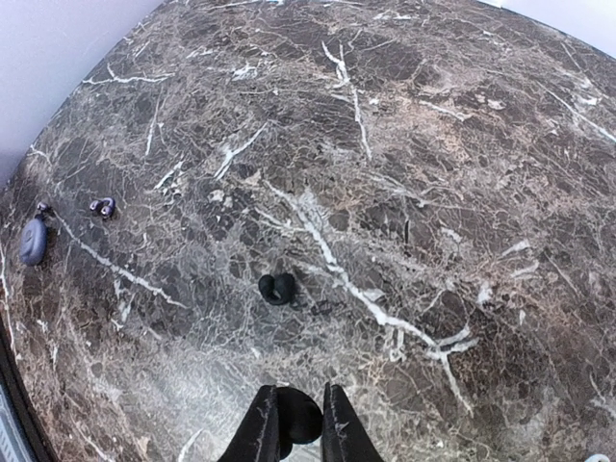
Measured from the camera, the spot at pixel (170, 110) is 13.8 inches away.
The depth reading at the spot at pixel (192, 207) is 11.2 inches.
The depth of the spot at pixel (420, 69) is 10.7 inches.
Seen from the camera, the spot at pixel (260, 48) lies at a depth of 13.7 inches.
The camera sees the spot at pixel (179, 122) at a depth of 13.3 inches.
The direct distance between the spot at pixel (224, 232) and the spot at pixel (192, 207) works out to 1.8 inches.
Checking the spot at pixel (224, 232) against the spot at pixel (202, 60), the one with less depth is the spot at pixel (224, 232).
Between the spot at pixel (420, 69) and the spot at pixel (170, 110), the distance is 10.9 inches.
